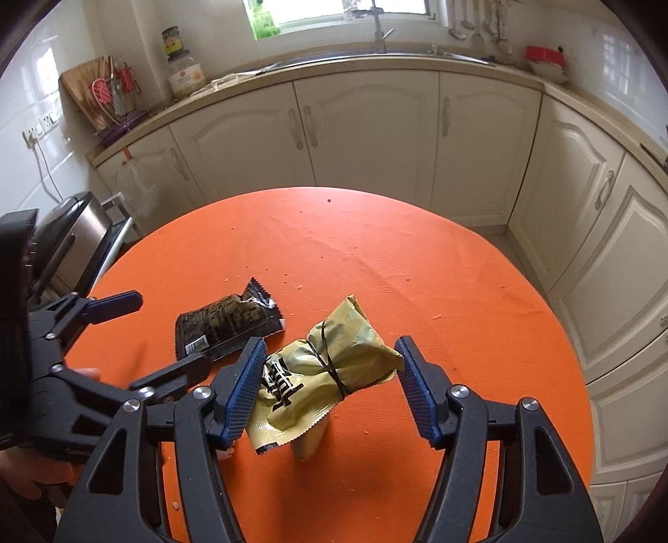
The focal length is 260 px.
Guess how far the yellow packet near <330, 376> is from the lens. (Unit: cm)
9.4 cm

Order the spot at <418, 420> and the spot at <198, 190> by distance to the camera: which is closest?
the spot at <418, 420>

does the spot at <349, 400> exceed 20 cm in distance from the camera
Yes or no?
no

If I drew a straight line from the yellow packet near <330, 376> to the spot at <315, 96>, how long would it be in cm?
75.4 cm

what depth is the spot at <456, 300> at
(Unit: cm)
16.4 cm

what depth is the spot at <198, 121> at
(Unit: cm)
63.4 cm

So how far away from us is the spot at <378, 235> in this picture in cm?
21.3 cm

